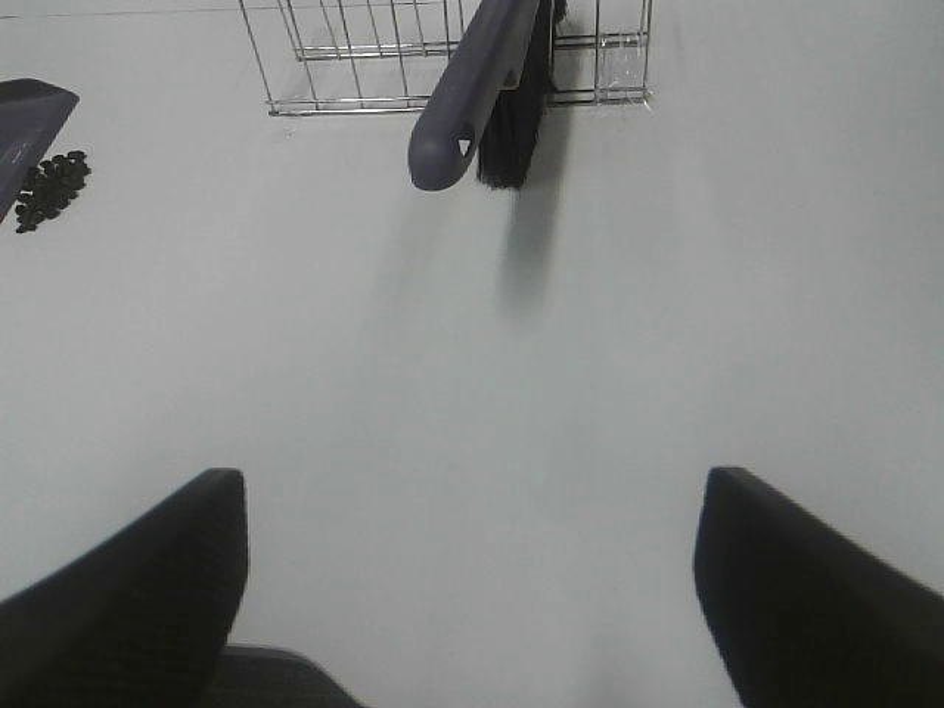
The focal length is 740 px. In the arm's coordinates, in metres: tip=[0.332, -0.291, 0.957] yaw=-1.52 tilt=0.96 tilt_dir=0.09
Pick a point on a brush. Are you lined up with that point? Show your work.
Brush: at (472, 90)
Spot straight below the gripper: below the image
Error right in the image ≈ 0.000 m
Error up in the image ≈ 0.250 m
Image right, in the arm's axes = (cos(yaw), sin(yaw)) = (cos(-1.52), sin(-1.52)) = (0.051, -0.999)
Image up, in the arm's axes = (-sin(yaw), cos(yaw)) = (0.999, 0.051)
Move = error right * image right + error up * image up = 0.000 * (0.051, -0.999) + 0.250 * (0.999, 0.051) = (0.250, 0.013) m
New position = tip + move = (0.332, -0.291) + (0.250, 0.013) = (0.582, -0.278) m
Distance to move = sqrt(0.250^2 + 0.013^2) = 0.250 m
Lined up (within 0.02 m)? 0.250 >= 0.02, so no
